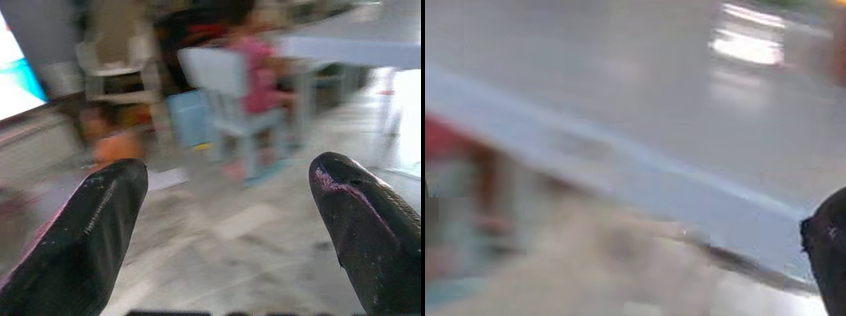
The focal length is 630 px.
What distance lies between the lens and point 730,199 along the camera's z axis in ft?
1.178

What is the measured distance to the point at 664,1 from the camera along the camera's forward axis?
836mm

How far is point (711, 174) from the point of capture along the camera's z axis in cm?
36.5

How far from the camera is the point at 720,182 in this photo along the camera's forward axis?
361 millimetres

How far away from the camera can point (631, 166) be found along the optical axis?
393 mm

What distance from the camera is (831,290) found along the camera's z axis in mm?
102
